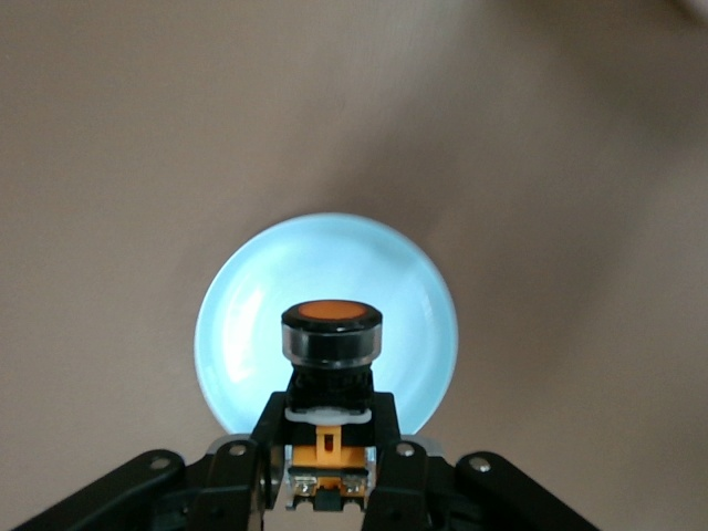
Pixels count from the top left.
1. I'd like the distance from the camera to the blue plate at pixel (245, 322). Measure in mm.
approx. 304 mm
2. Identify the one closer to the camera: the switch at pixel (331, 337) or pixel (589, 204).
the switch at pixel (331, 337)
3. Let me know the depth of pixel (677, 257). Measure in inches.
approx. 13.6 in
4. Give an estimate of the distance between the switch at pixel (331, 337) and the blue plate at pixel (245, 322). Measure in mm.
approx. 187 mm
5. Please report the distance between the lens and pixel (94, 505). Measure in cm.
approx. 9.3 cm
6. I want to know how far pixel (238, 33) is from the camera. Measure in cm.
approx. 29.6 cm
